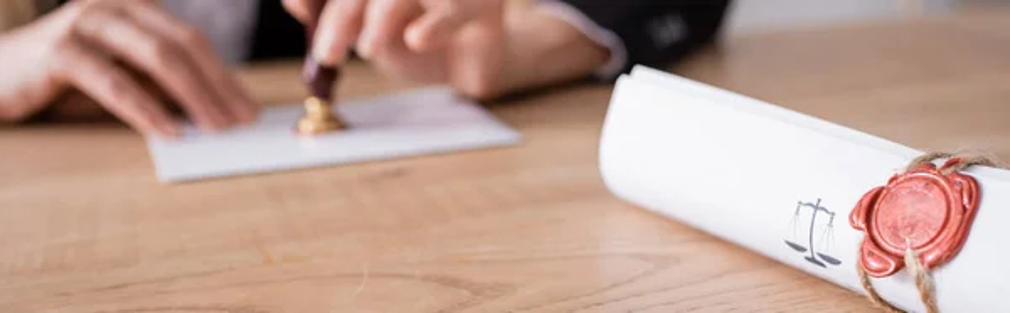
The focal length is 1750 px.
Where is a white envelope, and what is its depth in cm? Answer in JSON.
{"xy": [350, 145], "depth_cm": 100.5}
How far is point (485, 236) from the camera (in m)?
0.83
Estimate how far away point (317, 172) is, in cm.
95.5
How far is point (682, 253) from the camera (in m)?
0.80
